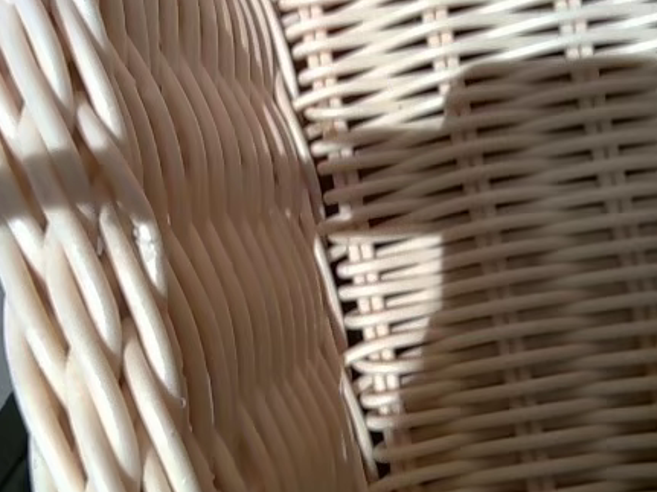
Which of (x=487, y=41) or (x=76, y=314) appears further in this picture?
(x=487, y=41)

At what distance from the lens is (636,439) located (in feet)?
0.401

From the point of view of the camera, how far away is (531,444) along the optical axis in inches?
5.00

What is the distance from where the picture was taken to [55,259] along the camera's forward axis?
7.6 centimetres

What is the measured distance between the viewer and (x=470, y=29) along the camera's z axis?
0.135m

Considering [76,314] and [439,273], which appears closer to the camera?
[76,314]

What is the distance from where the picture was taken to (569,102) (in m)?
0.132

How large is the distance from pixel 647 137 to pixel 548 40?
1.19 inches

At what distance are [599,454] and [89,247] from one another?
0.110 metres

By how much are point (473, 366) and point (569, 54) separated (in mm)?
72

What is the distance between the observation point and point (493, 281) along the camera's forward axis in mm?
133

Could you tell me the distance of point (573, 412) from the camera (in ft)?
0.414

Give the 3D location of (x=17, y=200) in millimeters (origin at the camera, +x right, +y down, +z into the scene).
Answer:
(-39, -6, 77)

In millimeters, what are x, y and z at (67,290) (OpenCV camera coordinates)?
(-32, 6, 75)

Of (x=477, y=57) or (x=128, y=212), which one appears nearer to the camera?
(x=128, y=212)

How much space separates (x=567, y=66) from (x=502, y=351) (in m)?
0.065

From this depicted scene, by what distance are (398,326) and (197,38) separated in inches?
2.92

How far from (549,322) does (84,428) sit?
0.322 ft

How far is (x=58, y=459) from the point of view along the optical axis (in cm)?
7.0

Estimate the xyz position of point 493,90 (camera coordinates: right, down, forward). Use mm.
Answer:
(37, -35, 134)

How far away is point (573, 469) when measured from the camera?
12.4cm
